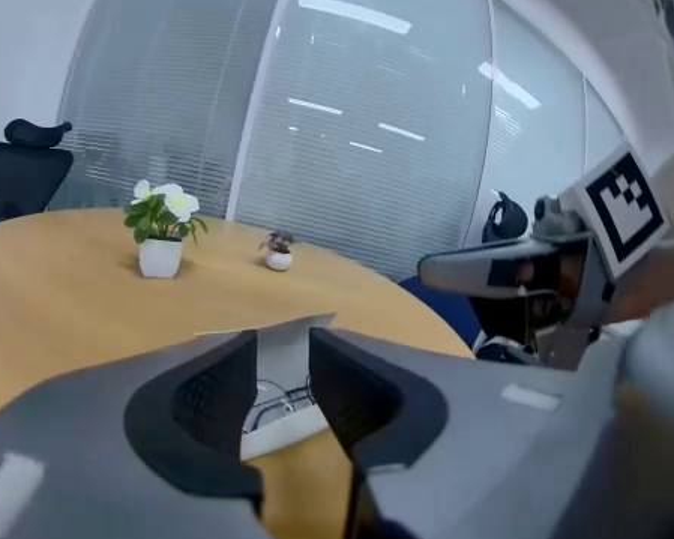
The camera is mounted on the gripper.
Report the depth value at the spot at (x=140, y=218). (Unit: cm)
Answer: The distance from the camera to the spot at (x=140, y=218) is 23 cm.
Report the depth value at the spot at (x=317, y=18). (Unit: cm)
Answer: The distance from the camera to the spot at (x=317, y=18) is 61 cm.
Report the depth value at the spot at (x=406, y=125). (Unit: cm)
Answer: The distance from the camera to the spot at (x=406, y=125) is 87 cm.
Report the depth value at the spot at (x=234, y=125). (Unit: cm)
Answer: The distance from the camera to the spot at (x=234, y=125) is 72 cm.
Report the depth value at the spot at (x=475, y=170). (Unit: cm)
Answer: The distance from the camera to the spot at (x=475, y=170) is 102 cm.
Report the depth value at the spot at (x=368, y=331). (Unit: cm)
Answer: The distance from the camera to the spot at (x=368, y=331) is 39 cm.
